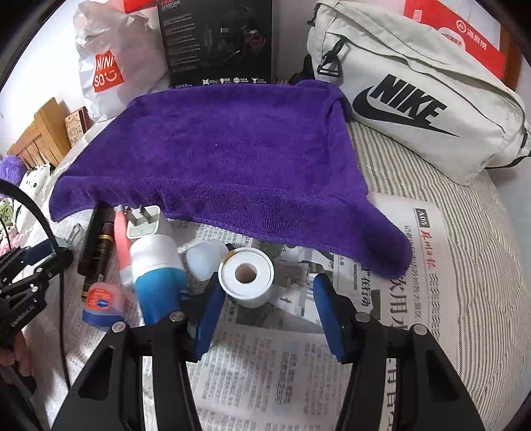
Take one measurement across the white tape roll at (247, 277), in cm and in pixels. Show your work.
Real span ~ 2.9 cm
Opposite edges: (229, 295), (269, 259)
Span in the image = sqrt((269 - 229)**2 + (295 - 259)**2) = 54 px
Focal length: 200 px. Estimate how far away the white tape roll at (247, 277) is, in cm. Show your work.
Depth = focal length * real span / span in the image = 200 * 2.9 / 54 = 10.7 cm
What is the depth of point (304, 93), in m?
0.231
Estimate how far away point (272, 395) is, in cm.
8.9
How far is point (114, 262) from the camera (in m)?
0.136
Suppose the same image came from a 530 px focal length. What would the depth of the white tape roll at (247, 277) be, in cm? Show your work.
Depth = focal length * real span / span in the image = 530 * 2.9 / 54 = 28.5 cm
